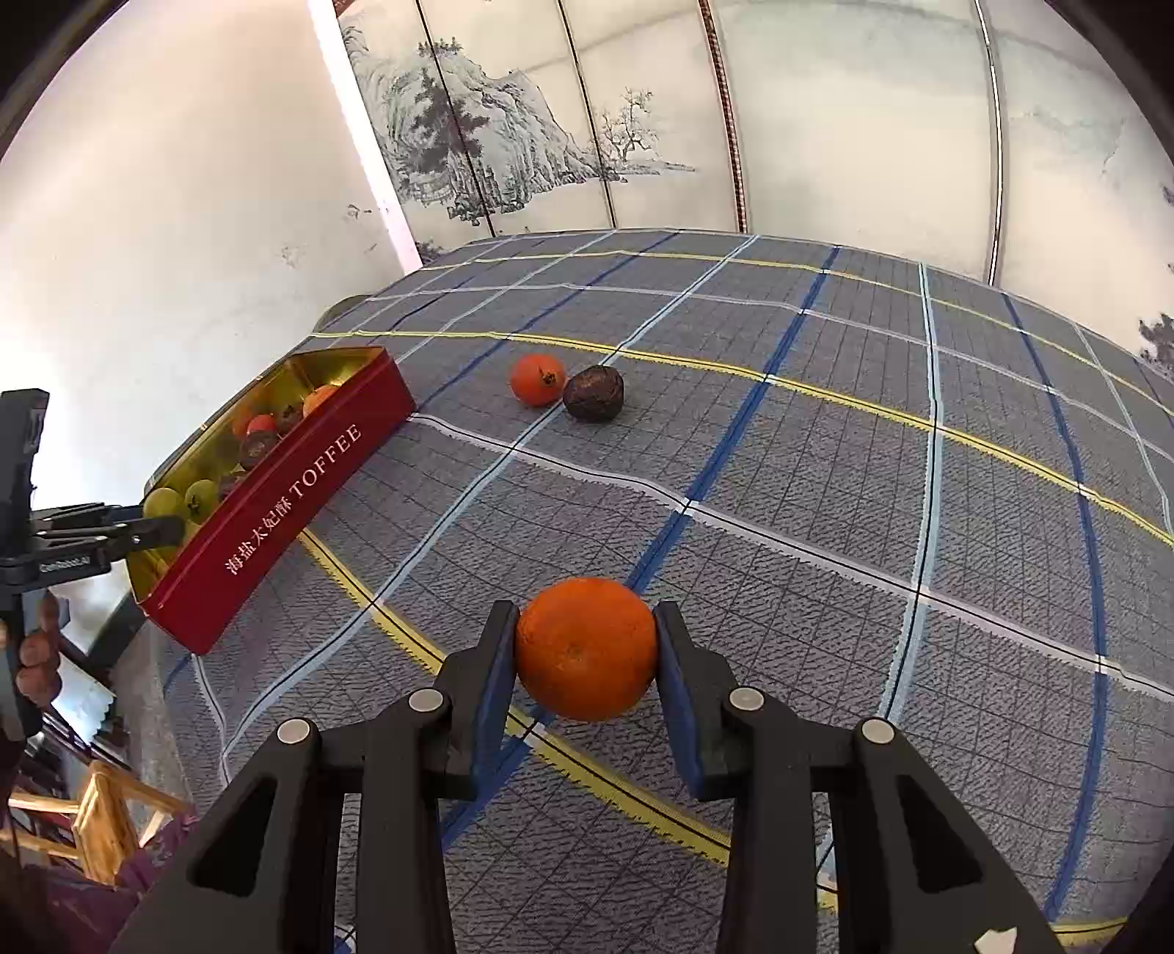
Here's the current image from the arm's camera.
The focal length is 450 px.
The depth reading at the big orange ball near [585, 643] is 4.0 inches.
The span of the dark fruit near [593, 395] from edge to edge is 1.3 inches.
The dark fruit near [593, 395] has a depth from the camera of 9.2 inches.
